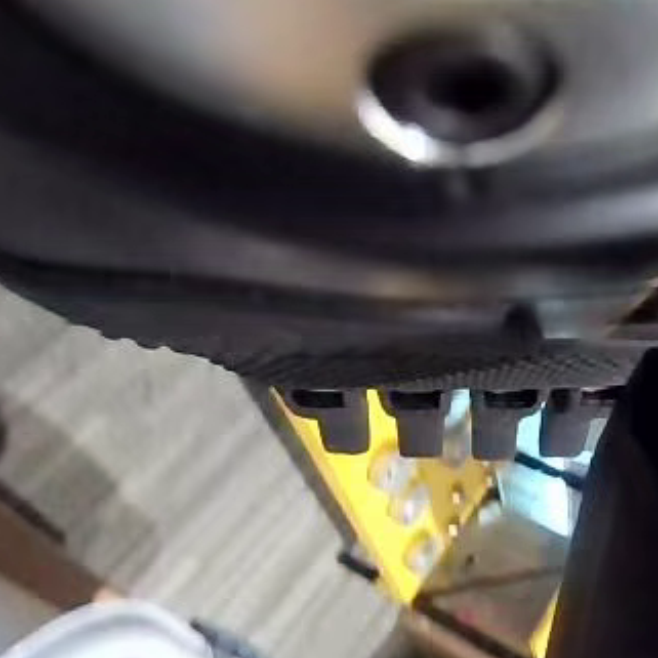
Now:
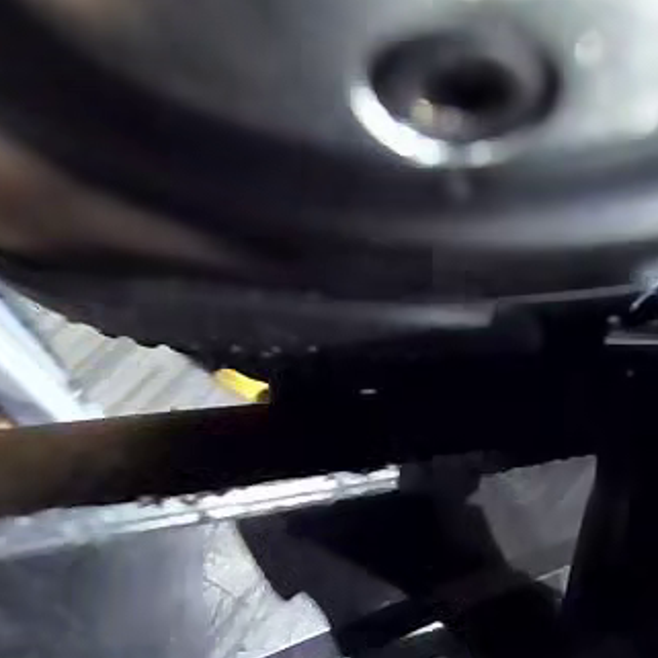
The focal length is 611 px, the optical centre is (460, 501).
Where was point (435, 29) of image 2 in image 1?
moved
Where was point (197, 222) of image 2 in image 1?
on the gripper
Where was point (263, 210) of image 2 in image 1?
on the gripper
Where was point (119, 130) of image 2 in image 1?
on the gripper
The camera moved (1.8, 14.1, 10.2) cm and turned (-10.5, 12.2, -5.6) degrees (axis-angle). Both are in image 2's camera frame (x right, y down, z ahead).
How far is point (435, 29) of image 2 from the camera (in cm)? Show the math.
In image 1: it moved, so can't triangulate
Depth by eye ≈ 3.8 cm
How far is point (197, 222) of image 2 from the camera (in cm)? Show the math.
In image 1: it moves with the camera, so can't triangulate
Depth by eye ≈ 4.7 cm
